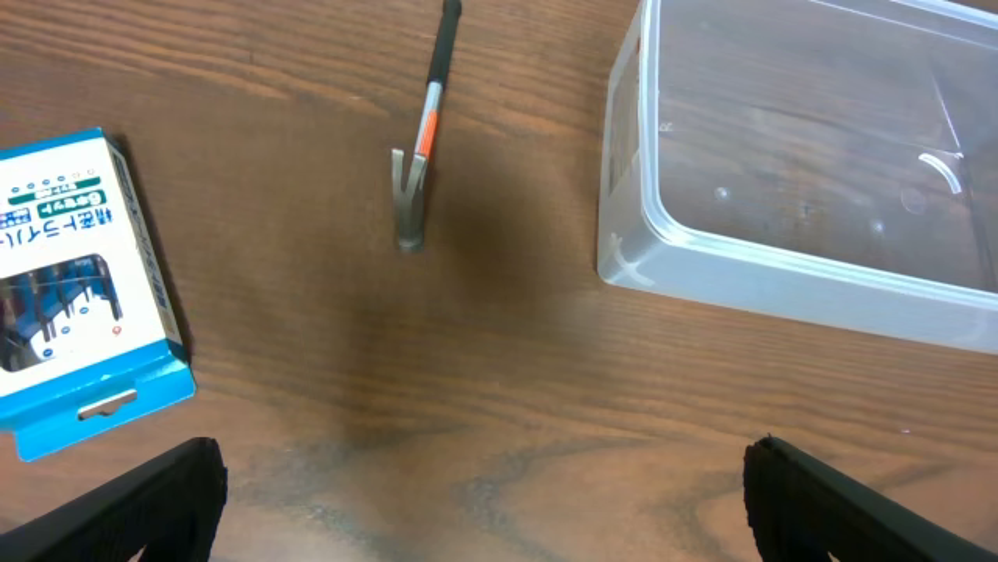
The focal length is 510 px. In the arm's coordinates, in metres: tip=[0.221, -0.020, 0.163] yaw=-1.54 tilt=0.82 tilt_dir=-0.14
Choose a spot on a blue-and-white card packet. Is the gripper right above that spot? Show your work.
Blue-and-white card packet: pixel (64, 297)
Where the gripper would land: (436, 462)
Gap right in the picture ≈ -0.181 m
Gap up in the picture ≈ 0.071 m
Picture right, in the arm's axes = (cos(yaw), sin(yaw)) = (cos(-1.54), sin(-1.54)) = (0.031, -1.000)
Picture up, in the arm's axes = (-sin(yaw), cos(yaw)) = (1.000, 0.031)
Move = gap right × picture right + gap up × picture up = -0.181 × (0.031, -1.000) + 0.071 × (1.000, 0.031) = (0.065, 0.183) m
Target = tip + move = (0.221, -0.020) + (0.065, 0.183) = (0.286, 0.163) m
Length of the move = √(0.065² + 0.183²) = 0.194 m
Lined up (within 0.02 m)? 0.194 ≥ 0.02, so no
